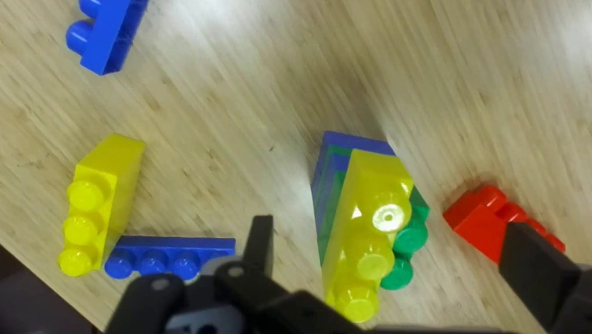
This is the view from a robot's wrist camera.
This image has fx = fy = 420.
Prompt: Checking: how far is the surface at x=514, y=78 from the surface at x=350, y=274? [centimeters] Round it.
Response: 27 centimeters.

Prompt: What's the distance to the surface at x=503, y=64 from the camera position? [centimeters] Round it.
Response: 38 centimeters.

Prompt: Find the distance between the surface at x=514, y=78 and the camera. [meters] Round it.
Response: 0.38 meters.

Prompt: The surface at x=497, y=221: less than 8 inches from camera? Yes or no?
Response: No.

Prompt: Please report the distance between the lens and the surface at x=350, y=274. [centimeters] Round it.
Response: 23 centimeters.

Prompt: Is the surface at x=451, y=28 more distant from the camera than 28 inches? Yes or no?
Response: No.

